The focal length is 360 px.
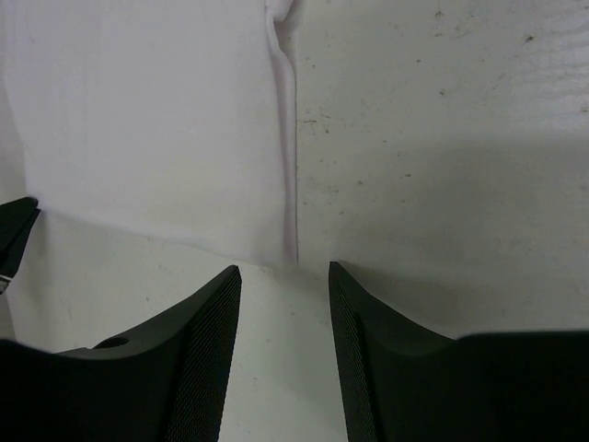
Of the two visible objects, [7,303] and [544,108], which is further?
[7,303]

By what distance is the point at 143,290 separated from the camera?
26.5 centimetres

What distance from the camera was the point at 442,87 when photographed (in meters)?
0.113

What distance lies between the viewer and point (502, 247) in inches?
4.35

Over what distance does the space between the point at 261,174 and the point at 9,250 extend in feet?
1.072

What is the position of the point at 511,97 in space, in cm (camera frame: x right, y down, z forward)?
(6.1, -3.6, 10.2)

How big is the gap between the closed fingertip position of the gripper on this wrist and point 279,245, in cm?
2.3

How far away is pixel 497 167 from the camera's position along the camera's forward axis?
0.108 m

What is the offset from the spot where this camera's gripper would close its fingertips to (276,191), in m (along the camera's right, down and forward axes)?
(-0.004, -0.034, 0.016)

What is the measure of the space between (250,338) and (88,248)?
0.204 meters

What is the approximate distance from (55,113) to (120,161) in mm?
116

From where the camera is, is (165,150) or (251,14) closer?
(251,14)

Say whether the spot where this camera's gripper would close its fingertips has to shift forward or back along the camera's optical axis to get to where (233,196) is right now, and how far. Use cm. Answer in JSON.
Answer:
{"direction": "forward", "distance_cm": 3.5}

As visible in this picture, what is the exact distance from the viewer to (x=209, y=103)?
0.601 feet

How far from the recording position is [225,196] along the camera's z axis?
18.8cm

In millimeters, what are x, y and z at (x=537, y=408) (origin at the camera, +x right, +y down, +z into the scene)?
(20, 15, 29)

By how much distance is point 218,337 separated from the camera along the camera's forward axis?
103 mm

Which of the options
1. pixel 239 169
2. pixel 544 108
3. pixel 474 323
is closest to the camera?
pixel 544 108

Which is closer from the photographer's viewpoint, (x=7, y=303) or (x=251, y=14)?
(x=251, y=14)

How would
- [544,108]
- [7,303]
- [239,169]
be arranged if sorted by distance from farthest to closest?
1. [7,303]
2. [239,169]
3. [544,108]

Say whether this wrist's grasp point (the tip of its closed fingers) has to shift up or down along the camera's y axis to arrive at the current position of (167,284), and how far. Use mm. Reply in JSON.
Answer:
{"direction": "down", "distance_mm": 21}

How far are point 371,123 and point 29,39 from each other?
0.348 meters

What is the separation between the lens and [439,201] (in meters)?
0.120

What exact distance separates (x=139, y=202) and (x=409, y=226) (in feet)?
0.620

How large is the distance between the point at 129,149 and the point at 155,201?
0.043 metres

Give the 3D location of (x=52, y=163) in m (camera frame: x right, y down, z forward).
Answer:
(-0.229, -0.057, 0.338)

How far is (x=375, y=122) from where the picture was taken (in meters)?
0.130
